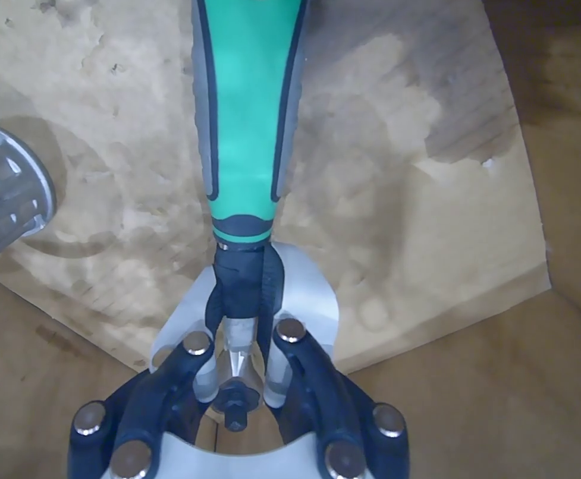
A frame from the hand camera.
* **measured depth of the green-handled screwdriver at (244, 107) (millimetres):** 66
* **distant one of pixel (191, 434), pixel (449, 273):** pixel (449, 273)
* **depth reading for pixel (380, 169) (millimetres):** 110
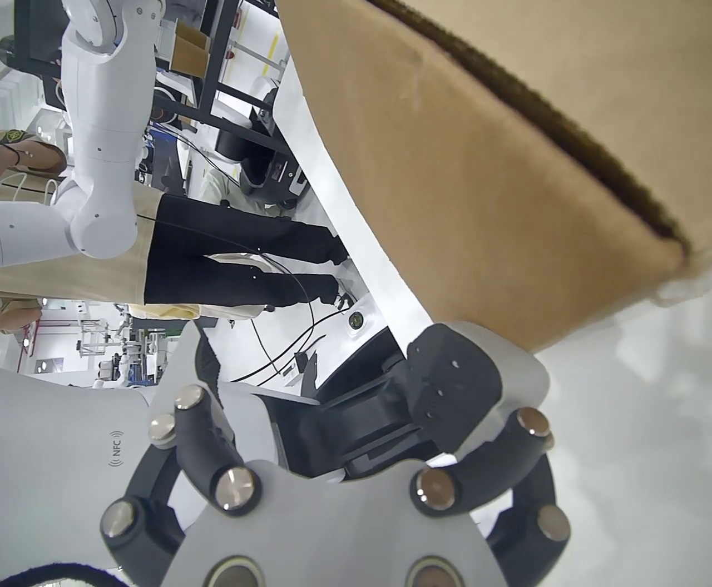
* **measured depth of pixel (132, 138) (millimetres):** 359
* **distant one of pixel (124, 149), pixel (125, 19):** pixel (124, 149)
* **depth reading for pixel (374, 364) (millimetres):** 679
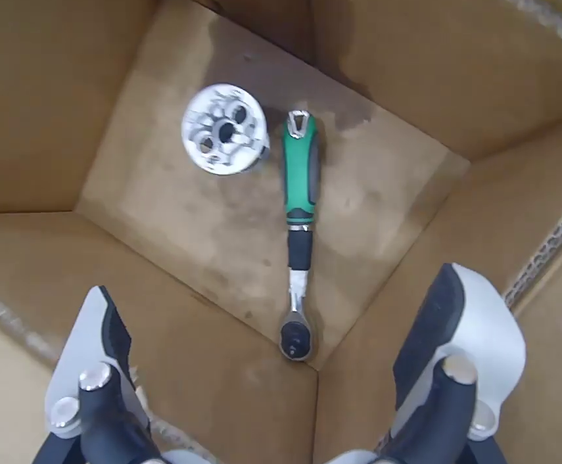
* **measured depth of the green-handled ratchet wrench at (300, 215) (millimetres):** 254
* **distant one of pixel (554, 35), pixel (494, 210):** pixel (494, 210)
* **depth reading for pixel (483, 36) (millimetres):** 119
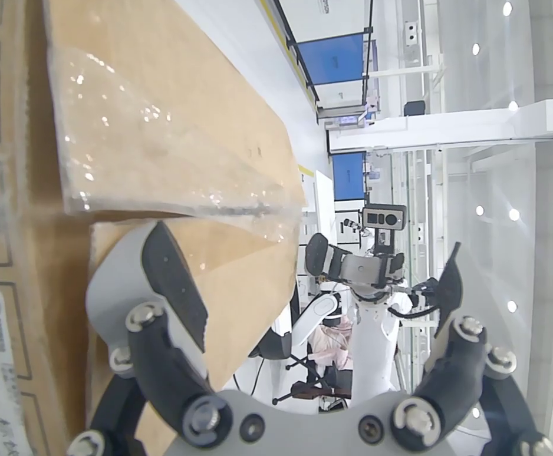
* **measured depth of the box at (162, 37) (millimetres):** 143
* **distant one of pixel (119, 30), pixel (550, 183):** pixel (550, 183)
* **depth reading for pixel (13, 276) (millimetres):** 93
